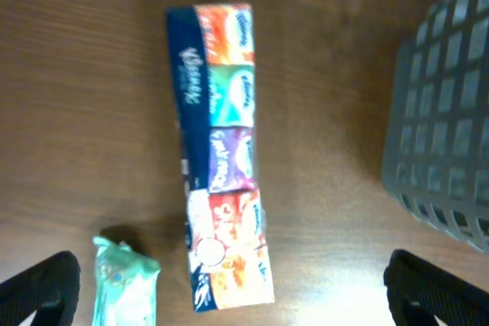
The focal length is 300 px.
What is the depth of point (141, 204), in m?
0.301
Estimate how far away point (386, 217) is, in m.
0.342
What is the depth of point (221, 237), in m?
0.252
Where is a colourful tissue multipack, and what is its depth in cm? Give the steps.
Pixel: (209, 27)
Endpoints: (182, 160), (254, 153)
Apparent span = √((254 - 182)² + (160 - 153)²) = 72 px
Actual span ≈ 6.2 cm
Depth = focal length × actual span / apparent span = 300 × 6.2 / 72 = 25.8 cm
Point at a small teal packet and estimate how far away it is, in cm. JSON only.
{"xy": [127, 271], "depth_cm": 25.8}
